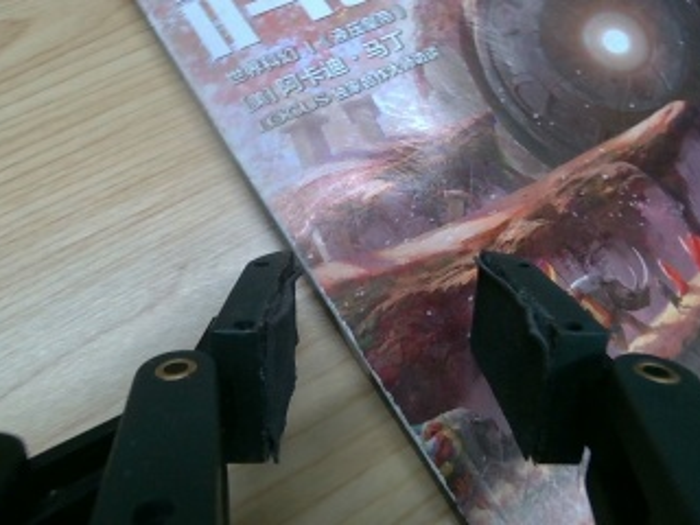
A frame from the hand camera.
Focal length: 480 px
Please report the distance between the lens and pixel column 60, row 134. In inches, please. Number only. 4.8
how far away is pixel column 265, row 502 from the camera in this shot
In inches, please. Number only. 3.8
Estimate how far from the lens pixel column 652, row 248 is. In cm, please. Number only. 11.4
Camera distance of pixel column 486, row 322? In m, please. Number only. 0.090
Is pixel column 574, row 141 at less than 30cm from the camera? Yes
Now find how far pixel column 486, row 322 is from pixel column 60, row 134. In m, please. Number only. 0.116
